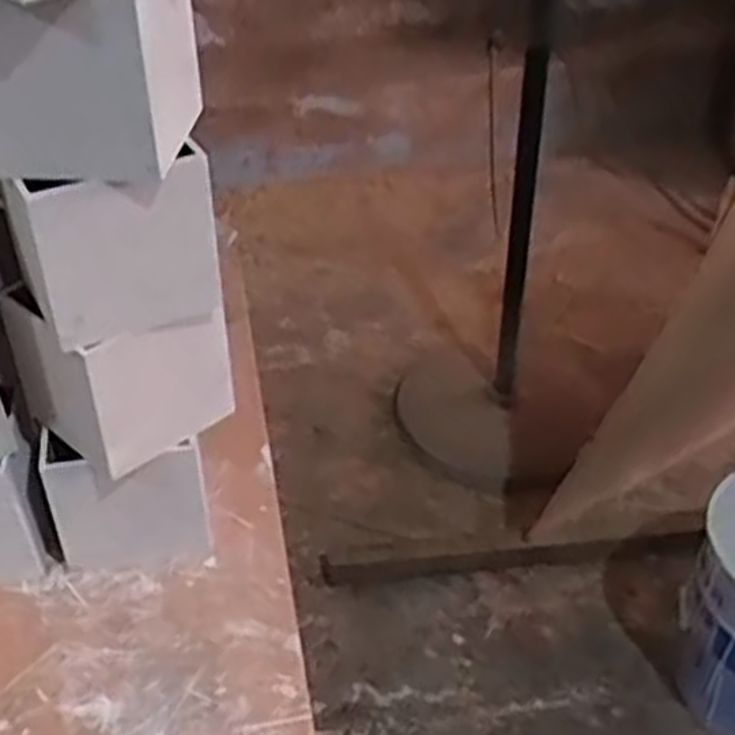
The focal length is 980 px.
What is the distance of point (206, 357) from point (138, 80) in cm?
22.1

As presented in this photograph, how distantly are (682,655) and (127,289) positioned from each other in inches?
41.21

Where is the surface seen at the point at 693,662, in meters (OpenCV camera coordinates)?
(0.442, 0.400, 1.345)

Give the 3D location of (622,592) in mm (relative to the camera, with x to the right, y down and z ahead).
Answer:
(390, 345, 1516)

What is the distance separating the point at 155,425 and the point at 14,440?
0.108 metres

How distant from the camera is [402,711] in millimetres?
1402

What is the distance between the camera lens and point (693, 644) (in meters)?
1.344

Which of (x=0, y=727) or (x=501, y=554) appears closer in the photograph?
(x=0, y=727)

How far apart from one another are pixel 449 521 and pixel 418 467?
191 millimetres

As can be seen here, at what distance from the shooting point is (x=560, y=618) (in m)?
1.511

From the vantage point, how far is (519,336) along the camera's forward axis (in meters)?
2.047

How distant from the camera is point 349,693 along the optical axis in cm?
144.5

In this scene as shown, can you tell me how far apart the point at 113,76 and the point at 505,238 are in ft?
5.384

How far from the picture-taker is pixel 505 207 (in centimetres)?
213.4

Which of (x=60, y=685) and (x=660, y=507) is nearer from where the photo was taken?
(x=60, y=685)

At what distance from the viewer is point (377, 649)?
1.478 meters

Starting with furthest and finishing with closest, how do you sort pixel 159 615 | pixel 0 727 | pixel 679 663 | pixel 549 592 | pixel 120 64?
pixel 549 592
pixel 679 663
pixel 159 615
pixel 0 727
pixel 120 64

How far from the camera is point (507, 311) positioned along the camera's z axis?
2.038 m

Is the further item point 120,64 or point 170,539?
point 170,539

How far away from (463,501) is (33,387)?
1088 mm

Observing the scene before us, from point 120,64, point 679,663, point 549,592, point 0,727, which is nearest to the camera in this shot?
point 120,64

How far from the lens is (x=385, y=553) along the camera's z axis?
1598 millimetres

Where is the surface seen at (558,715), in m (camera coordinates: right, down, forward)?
(0.271, 0.493, 1.397)
